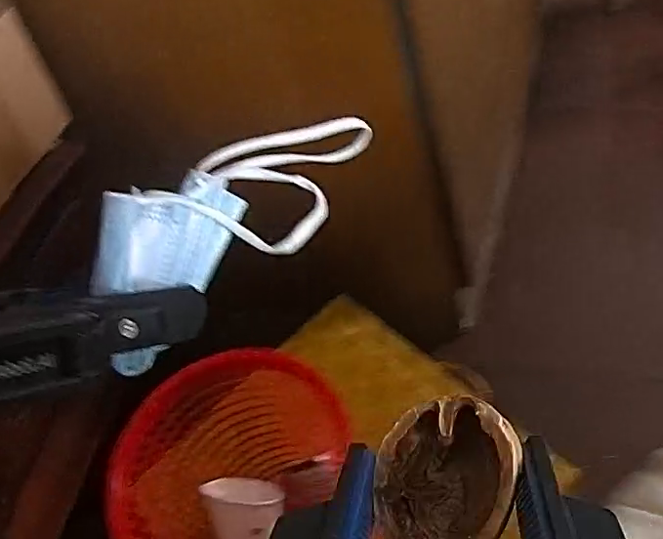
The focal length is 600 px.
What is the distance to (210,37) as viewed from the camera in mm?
567

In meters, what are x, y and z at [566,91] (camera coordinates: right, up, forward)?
(0.465, 0.372, 1.123)

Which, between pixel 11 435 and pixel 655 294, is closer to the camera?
pixel 11 435

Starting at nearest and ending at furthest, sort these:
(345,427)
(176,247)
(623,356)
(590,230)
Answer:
(176,247) < (345,427) < (623,356) < (590,230)

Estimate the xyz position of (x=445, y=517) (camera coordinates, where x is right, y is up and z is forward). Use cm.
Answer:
(2.1, -4.7, 10.7)

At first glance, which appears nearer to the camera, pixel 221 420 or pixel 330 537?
pixel 330 537

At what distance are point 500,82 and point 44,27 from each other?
0.633m

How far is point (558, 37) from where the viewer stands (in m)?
1.265

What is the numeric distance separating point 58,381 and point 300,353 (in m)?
0.565

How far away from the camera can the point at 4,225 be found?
59.7cm

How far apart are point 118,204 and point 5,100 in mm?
540

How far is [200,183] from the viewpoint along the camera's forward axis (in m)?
0.208

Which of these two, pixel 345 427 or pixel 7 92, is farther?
pixel 7 92

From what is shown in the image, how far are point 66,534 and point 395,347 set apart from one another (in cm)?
61.4

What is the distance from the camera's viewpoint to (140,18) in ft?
1.881

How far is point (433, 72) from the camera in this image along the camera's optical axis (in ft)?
1.794

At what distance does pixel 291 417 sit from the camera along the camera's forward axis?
1.680ft

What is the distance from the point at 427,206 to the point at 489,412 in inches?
22.00

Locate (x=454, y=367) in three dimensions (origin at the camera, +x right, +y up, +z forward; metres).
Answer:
(0.166, -0.134, 0.801)

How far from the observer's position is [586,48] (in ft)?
3.947

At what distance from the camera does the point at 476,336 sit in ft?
2.696

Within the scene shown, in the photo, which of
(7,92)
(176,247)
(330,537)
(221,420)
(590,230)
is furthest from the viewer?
(590,230)

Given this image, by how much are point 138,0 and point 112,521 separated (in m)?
0.483
